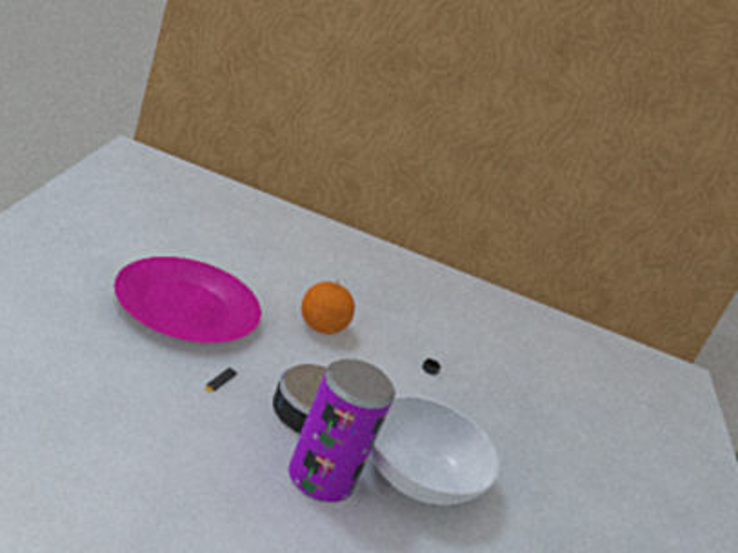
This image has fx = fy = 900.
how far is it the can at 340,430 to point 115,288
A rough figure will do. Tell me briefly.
Straight line: 34 centimetres.
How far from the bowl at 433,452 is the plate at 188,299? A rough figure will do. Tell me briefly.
It's about 33 centimetres.
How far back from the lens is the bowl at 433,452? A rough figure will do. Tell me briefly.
The bowl at 433,452 sits about 94 centimetres away.
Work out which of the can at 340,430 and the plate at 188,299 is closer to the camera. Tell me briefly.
The can, I think.
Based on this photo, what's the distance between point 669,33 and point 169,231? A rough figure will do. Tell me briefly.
Estimated: 74 centimetres.
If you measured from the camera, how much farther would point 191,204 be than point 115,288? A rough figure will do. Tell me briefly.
The gap is 25 centimetres.
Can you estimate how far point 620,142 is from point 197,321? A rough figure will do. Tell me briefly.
It comes to 69 centimetres.
